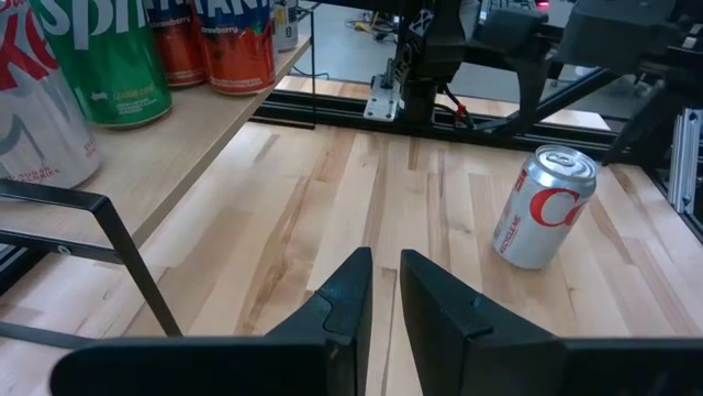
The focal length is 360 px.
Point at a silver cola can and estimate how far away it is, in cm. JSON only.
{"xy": [555, 185], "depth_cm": 31.3}
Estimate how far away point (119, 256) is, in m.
0.189
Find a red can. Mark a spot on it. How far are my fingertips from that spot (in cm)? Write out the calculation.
Where the fingertips would meet: pixel (387, 263), depth ≈ 11.0 cm
Red can: pixel (235, 21), depth ≈ 29.0 cm
Forward = object depth − fingertip depth = 29.0 − 11.0 = 18.0 cm
Right of the fingertips ≈ -10.8 cm
Down from the fingertips ≈ -16.7 cm
Straight-line distance = √(forward² + right² + down²) = √(18.0² + (-10.8)² + (-16.7)²) = 26.8 cm
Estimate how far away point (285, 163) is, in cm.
50.7
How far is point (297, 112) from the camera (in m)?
0.594
